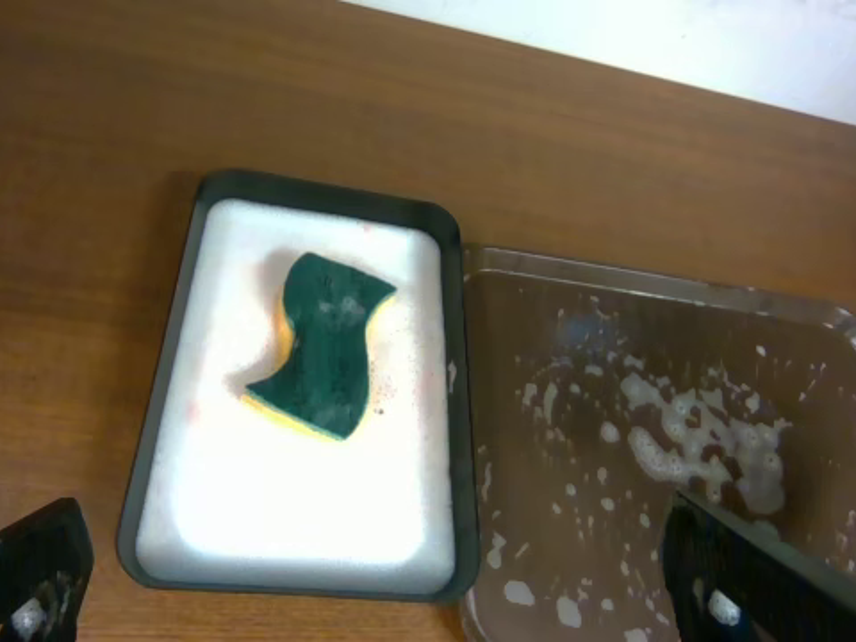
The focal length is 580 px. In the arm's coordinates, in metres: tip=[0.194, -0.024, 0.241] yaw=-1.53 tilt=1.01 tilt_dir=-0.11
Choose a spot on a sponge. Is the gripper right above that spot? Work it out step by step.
Sponge: pixel (321, 345)
Going straight down, the gripper lands at: (268, 620)
Error right in the picture: about 0.015 m
Error up in the picture: about 0.151 m
Picture right, in the arm's axes = (cos(yaw), sin(yaw)) = (cos(-1.53), sin(-1.53)) = (0.041, -0.999)
Picture up, in the arm's axes = (-sin(yaw), cos(yaw)) = (0.999, 0.041)
Move = error right * picture right + error up * picture up = 0.015 * (0.041, -0.999) + 0.151 * (0.999, 0.041) = (0.151, -0.009) m
New position = tip + move = (0.194, -0.024) + (0.151, -0.009) = (0.345, -0.033) m
Distance to move = sqrt(0.151^2 + (-0.009)^2) = 0.151 m
Lined up (within 0.02 m)? 0.151 >= 0.02, so no
